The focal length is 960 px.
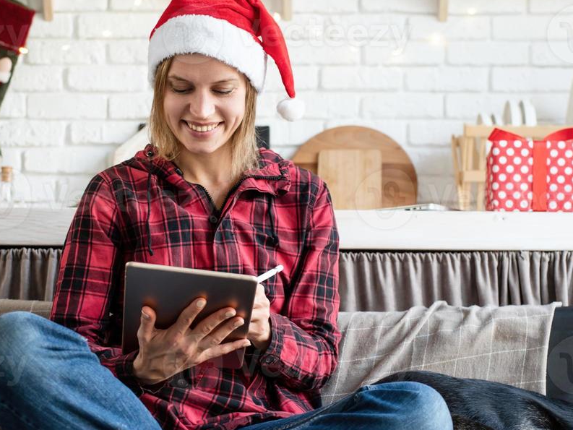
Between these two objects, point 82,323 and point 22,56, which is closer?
point 82,323

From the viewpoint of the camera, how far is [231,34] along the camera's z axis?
169 cm

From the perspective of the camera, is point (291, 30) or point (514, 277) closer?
point (514, 277)

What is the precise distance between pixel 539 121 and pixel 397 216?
3.15ft

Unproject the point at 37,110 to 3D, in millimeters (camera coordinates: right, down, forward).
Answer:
(-780, -328, 2970)

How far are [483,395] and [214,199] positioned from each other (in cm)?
56

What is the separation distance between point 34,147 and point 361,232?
4.02 ft

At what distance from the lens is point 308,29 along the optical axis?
3.01m

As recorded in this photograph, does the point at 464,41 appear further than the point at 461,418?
Yes

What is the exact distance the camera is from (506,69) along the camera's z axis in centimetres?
303

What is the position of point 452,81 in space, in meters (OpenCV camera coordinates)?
(0.52, -0.42, 3.03)

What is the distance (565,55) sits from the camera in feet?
9.98

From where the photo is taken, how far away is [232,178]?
5.56 ft

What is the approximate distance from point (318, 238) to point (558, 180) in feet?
3.08

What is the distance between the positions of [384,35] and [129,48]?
2.62 feet

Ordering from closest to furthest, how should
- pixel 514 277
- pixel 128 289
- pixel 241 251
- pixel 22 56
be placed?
pixel 128 289
pixel 241 251
pixel 514 277
pixel 22 56

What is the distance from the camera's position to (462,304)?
2.25 m

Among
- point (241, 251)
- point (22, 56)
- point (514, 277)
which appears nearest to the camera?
point (241, 251)

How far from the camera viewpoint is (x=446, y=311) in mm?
1946

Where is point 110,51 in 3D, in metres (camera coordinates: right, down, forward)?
(-0.55, -0.51, 2.99)

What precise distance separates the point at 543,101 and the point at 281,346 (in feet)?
5.97

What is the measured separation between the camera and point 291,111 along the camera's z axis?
6.13ft

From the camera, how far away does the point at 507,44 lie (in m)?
3.04
